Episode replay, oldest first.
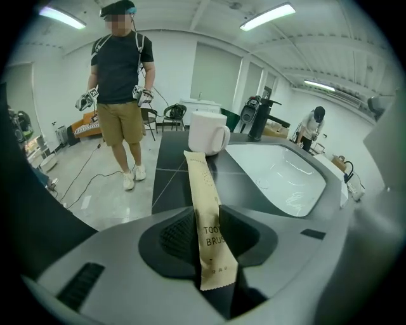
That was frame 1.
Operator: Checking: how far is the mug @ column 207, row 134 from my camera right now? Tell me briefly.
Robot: 19.4 centimeters or so.
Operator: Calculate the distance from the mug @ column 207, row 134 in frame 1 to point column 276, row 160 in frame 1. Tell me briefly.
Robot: 39.7 centimeters
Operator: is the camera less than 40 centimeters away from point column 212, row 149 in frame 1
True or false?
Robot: True
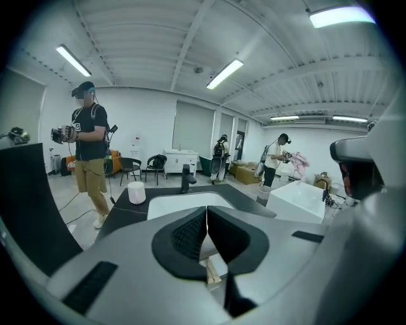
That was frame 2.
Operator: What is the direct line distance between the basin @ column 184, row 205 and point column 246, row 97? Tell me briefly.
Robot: Approximately 362.5 centimeters.
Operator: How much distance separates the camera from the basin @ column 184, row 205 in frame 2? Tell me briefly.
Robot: 53.7 centimeters.
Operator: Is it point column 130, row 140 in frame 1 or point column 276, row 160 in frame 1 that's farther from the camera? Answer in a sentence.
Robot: I think point column 130, row 140 in frame 1.
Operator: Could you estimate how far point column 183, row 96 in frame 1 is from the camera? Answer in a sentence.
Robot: Its depth is about 232.8 centimeters.
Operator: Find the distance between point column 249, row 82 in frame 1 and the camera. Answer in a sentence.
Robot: The camera is 260.4 centimeters from point column 249, row 82 in frame 1.
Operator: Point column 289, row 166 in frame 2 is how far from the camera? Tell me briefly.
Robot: 353.2 centimeters, roughly.
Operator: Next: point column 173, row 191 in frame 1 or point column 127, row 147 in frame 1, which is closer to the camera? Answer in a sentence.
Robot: Point column 173, row 191 in frame 1 is closer to the camera.
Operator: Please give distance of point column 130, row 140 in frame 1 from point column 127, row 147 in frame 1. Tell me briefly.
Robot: Approximately 99.8 centimeters.
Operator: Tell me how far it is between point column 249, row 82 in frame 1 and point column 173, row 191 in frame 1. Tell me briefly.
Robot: Roughly 408.9 centimeters in a straight line.
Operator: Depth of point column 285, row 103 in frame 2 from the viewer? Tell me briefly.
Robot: Roughly 241.9 centimeters.
